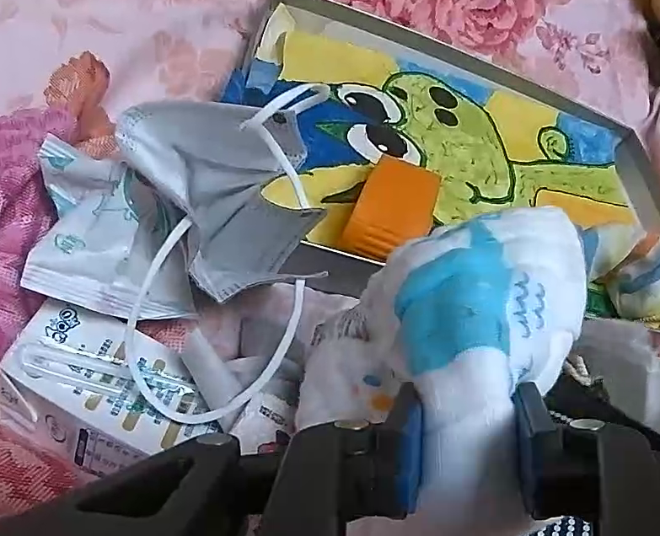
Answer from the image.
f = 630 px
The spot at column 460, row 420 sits 5 inches from the camera.
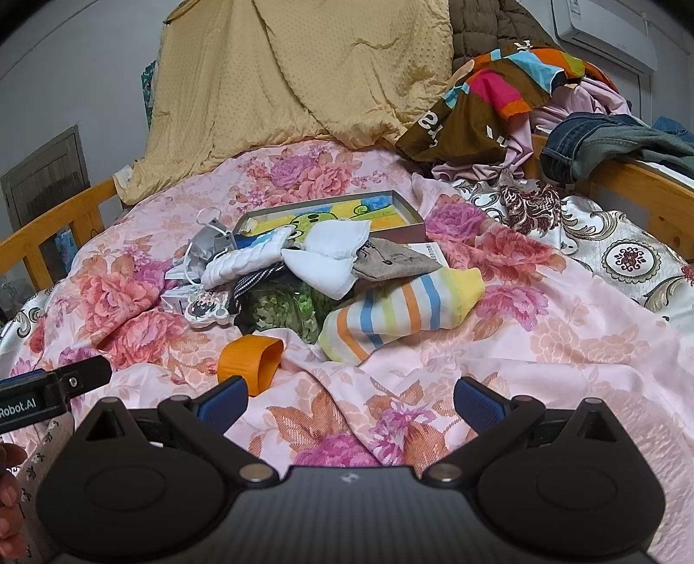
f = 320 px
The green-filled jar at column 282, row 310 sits 15 inches from the camera.
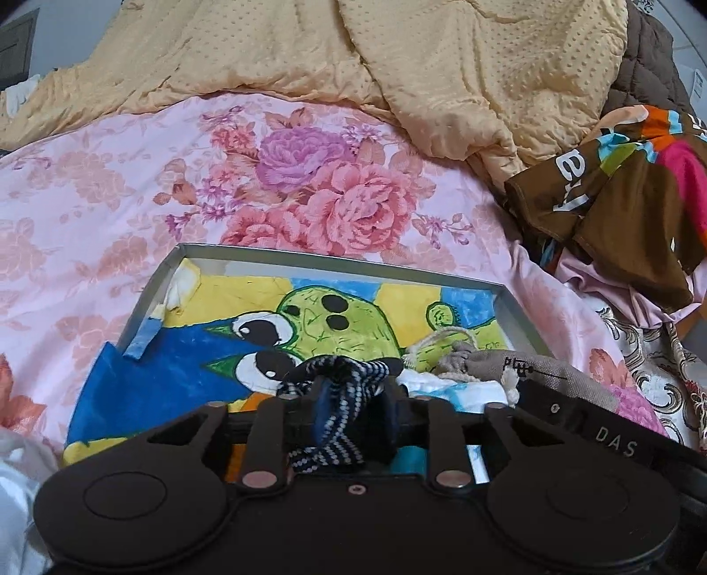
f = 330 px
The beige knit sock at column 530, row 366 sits 7 inches from the camera.
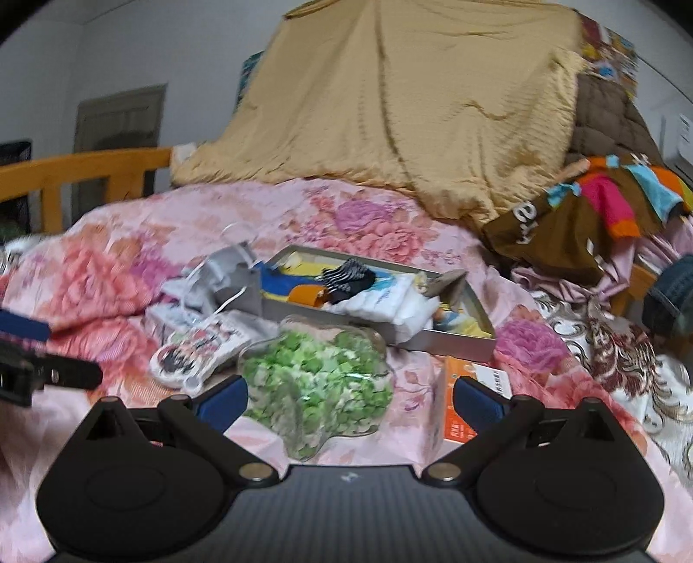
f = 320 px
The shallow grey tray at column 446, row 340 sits 15 inches from the camera.
